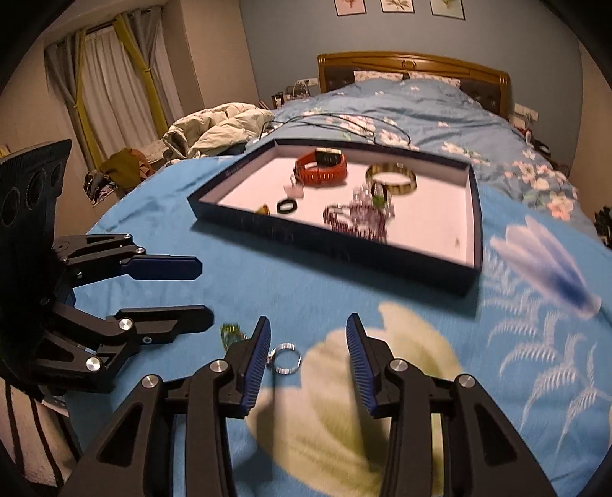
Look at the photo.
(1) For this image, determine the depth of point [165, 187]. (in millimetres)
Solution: 370
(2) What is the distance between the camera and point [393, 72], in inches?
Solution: 55.9
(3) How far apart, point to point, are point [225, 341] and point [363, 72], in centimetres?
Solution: 229.6
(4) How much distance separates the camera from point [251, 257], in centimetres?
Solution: 20.3
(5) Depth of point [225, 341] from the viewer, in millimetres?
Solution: 146
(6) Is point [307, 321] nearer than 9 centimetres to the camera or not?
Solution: no
